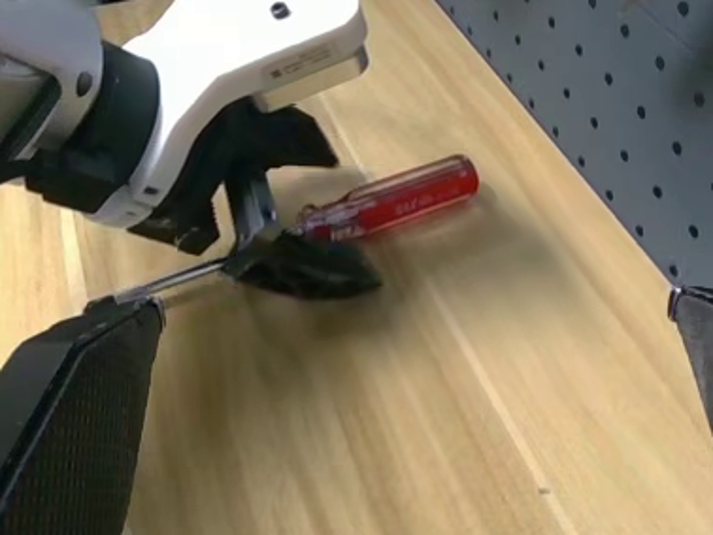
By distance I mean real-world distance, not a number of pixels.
| range pixel (634, 473) to pixel (431, 294) | 10.4 cm |
| true distance pixel (270, 85) to pixel (506, 147) | 17.8 cm |
| pixel (493, 517) distance from lens | 25.4 cm |
